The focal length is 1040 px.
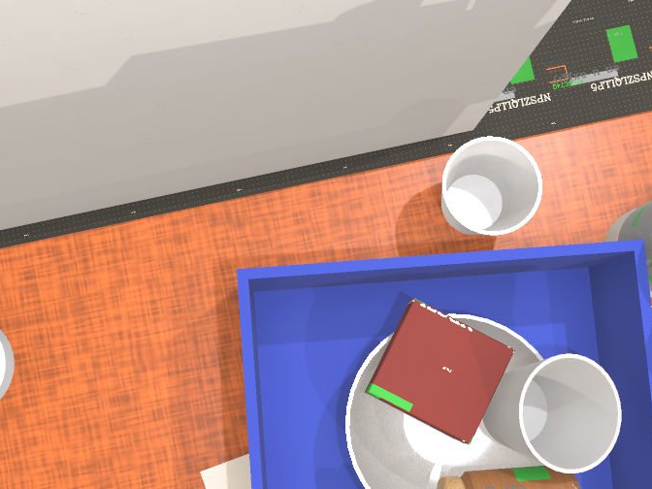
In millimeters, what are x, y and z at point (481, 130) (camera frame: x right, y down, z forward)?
(248, -182, 1671)

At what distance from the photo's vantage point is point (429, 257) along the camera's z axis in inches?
30.18

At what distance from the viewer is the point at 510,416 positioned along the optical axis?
747 mm

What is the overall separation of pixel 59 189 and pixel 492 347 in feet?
2.721

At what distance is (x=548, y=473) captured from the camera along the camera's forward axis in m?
0.761

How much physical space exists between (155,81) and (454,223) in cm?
37.2

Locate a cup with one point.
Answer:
(490,187)

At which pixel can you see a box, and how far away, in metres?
[440,371], 0.783 metres

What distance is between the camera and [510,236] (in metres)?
0.893

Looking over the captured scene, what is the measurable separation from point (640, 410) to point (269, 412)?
29.3 centimetres

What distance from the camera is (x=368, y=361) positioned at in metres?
0.814

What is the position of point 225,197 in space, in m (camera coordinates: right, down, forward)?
(-0.159, -0.074, 1.643)

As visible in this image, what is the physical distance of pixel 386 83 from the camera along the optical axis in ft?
4.149

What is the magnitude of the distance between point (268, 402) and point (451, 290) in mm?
180

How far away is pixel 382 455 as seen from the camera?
2.776ft

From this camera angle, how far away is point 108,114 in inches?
44.49
